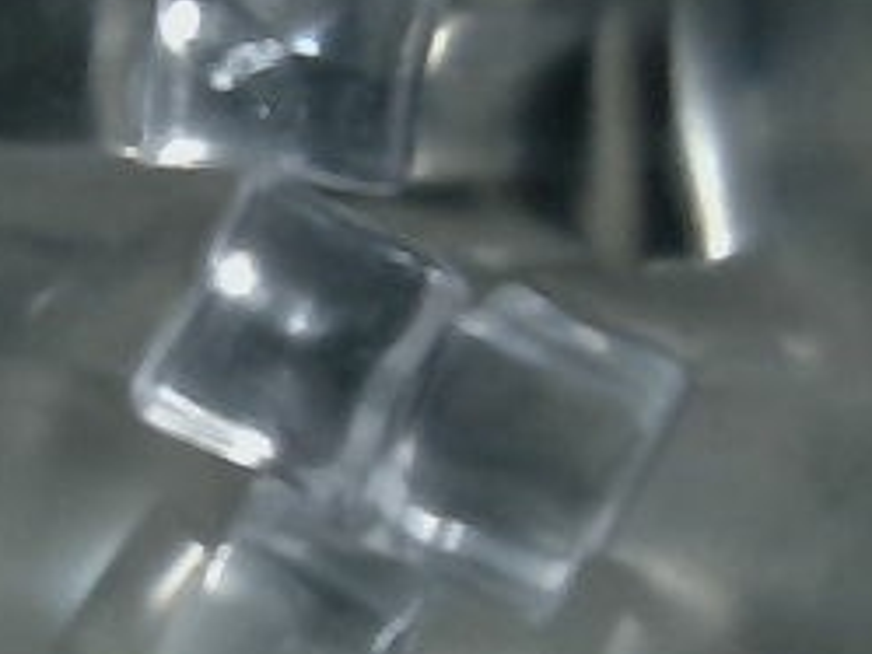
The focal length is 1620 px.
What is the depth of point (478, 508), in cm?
14.3
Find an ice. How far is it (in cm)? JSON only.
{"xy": [313, 306], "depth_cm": 14.6}
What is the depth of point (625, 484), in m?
0.144
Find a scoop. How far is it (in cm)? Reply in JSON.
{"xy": [695, 117], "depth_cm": 16.2}
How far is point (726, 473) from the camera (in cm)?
14.7
